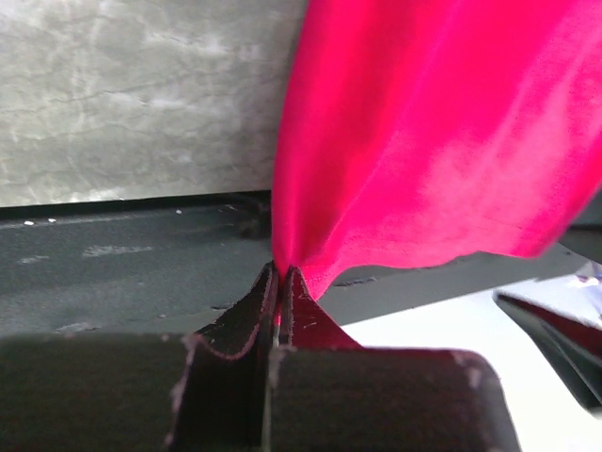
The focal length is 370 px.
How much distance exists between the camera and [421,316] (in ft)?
1.003

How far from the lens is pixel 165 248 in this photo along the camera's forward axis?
0.485 feet

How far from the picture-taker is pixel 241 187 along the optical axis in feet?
0.462

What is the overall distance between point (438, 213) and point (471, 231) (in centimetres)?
3.7

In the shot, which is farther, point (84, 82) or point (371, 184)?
point (371, 184)

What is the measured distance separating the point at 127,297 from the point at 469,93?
0.538 ft

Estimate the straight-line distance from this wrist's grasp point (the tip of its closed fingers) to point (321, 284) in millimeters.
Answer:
31

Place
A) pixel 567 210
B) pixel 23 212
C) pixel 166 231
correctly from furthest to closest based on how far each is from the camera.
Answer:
pixel 567 210 → pixel 166 231 → pixel 23 212

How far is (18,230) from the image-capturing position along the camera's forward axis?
0.388 ft

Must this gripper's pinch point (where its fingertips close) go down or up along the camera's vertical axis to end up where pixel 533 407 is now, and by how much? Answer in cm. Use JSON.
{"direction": "down", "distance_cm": 16.4}

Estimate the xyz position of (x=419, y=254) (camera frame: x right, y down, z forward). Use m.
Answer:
(0.066, 0.015, 0.203)

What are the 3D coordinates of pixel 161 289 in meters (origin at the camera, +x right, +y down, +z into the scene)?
(-0.062, 0.027, 0.165)

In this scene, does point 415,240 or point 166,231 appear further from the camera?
point 415,240

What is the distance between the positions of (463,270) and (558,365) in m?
0.078

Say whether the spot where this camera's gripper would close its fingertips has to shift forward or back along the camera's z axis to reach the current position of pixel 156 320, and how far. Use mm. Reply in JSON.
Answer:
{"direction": "forward", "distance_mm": 28}

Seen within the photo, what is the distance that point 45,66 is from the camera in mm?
90

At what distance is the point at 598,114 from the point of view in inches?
6.66

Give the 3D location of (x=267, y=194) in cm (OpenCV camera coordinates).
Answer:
(-1.3, -1.4, 14.9)

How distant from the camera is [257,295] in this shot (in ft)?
0.349

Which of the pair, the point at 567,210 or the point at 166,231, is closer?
the point at 166,231

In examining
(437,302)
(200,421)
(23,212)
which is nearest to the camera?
(200,421)

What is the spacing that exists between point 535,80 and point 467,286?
18.4 cm

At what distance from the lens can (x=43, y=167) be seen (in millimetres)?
108

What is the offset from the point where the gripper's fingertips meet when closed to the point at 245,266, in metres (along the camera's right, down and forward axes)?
(-0.019, 0.000, 0.025)

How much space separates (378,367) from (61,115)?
4.22 inches

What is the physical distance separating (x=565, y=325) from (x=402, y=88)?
0.535 feet

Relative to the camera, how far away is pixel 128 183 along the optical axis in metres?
0.122
